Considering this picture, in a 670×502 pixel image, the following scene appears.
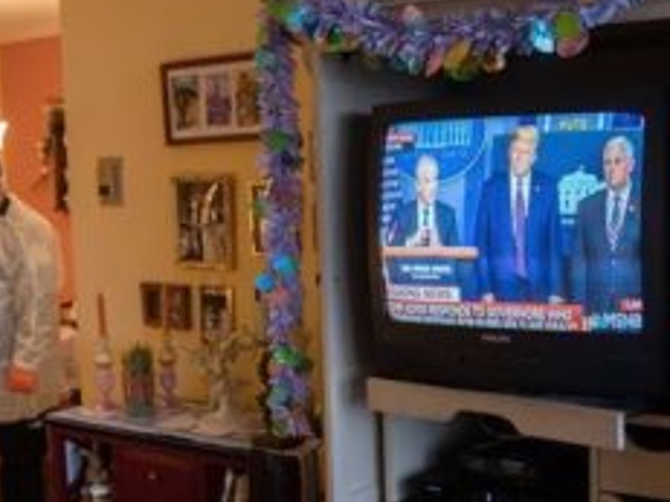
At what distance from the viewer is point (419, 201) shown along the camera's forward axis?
234 centimetres

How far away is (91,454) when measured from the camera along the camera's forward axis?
3388 mm

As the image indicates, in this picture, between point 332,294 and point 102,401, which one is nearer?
point 332,294

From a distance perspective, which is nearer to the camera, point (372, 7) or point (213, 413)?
point (372, 7)

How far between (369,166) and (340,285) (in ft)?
0.92

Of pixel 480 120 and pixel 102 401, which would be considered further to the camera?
pixel 102 401

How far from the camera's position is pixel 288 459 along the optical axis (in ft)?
9.29

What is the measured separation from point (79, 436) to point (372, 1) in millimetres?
1620

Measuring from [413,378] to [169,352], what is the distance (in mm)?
1309

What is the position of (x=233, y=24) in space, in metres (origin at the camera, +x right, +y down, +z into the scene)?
(-0.29, -0.63, 3.40)

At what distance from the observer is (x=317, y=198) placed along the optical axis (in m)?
2.50

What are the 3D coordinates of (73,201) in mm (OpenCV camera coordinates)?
(-848, -158, 3848)

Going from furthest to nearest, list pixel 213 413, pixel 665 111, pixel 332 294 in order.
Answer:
pixel 213 413 → pixel 332 294 → pixel 665 111

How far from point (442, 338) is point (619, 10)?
69 cm

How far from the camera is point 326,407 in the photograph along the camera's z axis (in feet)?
8.34

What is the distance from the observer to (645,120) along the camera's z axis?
2.06 m

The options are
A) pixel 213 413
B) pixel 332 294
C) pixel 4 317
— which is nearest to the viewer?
pixel 332 294

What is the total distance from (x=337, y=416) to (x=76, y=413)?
1189mm

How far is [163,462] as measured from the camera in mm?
3125

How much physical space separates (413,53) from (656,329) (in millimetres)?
694

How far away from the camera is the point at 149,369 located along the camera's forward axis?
134 inches

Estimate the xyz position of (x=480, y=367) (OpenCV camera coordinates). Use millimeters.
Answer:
(280, 226, 2300)

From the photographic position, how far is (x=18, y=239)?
452cm
